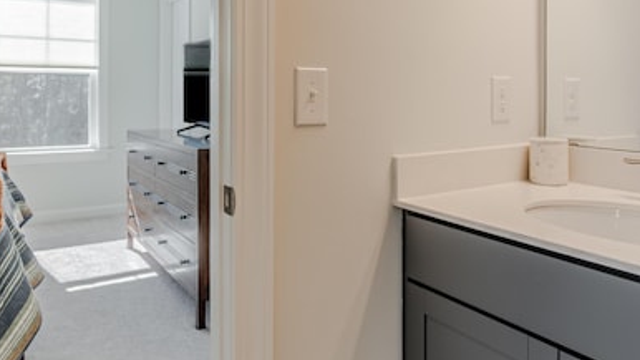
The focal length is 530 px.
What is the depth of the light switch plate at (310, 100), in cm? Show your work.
Opposite edges: (311, 67), (310, 126)
Actual span ≈ 12.8 cm
Apparent span = √((311 − 310)² + (126 − 67)²) = 59 px
Distance from the camera = focal length × actual span / apparent span = 530 × 12.8 / 59 = 115.0 cm
